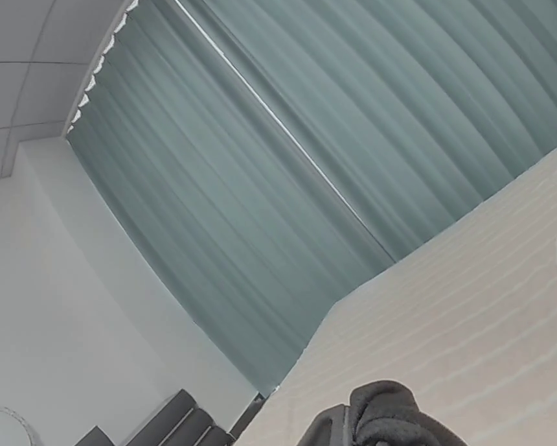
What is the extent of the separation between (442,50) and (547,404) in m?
1.609

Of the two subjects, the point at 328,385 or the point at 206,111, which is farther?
the point at 206,111

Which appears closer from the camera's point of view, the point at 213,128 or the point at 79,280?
the point at 213,128

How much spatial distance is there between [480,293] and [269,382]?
7.438 feet

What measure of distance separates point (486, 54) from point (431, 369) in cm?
150.0

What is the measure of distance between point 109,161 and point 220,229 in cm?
121.3

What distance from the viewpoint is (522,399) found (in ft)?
1.043

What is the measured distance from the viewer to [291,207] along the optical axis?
2000 millimetres

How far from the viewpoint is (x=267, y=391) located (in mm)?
2577

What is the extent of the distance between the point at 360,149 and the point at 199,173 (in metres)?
1.097

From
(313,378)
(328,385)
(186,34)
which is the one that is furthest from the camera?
(186,34)

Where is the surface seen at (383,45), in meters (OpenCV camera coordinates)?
(0.492, -0.899, 1.519)

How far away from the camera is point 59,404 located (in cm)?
196.5

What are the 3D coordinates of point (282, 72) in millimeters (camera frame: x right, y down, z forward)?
(-1, -833, 1805)

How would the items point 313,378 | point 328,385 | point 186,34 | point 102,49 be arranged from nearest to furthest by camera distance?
point 328,385 < point 313,378 < point 186,34 < point 102,49

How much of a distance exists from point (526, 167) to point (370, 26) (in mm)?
1065

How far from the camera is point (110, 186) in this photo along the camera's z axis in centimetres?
275.6

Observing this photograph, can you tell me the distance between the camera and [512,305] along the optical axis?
1.634 ft

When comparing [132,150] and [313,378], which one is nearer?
[313,378]

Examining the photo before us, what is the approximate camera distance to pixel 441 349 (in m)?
0.575

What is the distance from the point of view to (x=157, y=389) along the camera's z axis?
93.84 inches

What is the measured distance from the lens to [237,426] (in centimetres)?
234.4

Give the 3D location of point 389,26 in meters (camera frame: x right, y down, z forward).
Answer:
(0.515, -0.990, 1.479)
